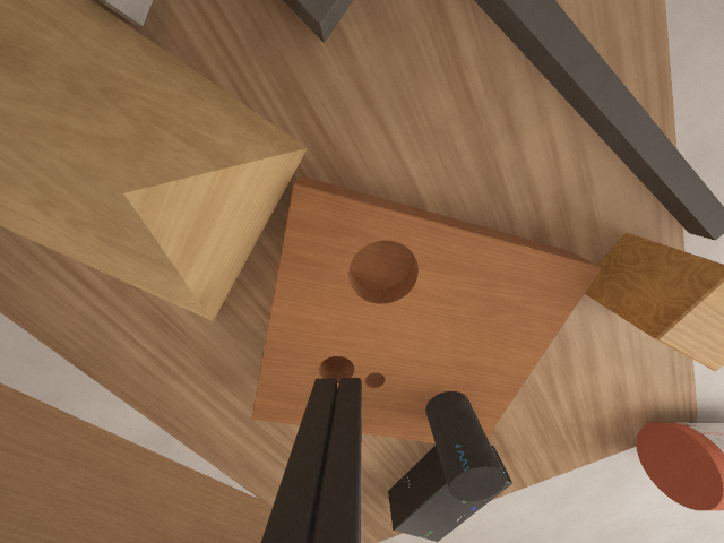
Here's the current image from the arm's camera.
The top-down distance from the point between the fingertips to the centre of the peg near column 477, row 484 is 12.9 centimetres.
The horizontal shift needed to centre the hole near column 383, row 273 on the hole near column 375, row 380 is 8.5 centimetres.
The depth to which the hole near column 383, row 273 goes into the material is 1.8 centimetres.
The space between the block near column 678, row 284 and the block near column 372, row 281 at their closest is 2.3 centimetres.
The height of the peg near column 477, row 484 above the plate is 5.5 centimetres.
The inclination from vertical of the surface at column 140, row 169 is 0°.
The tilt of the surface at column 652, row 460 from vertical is 0°.
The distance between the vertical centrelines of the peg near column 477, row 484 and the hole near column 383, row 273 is 12.8 centimetres.
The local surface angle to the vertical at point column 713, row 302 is 90°.
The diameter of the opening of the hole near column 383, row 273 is 4.2 centimetres.
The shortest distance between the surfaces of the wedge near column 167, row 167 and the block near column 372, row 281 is 0.4 centimetres.
